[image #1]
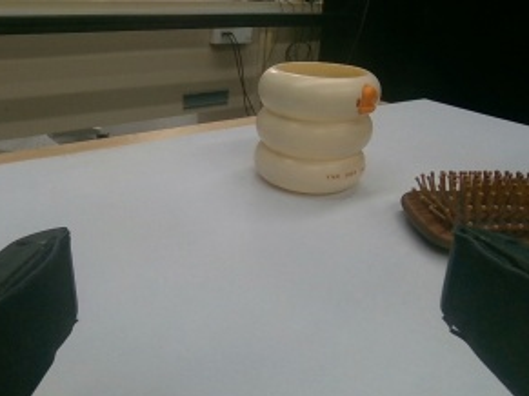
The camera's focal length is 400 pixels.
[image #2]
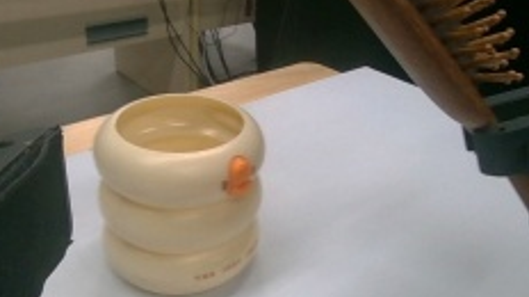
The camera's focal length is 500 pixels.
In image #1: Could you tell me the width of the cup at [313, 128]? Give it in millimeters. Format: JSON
{"answer_mm": 96}
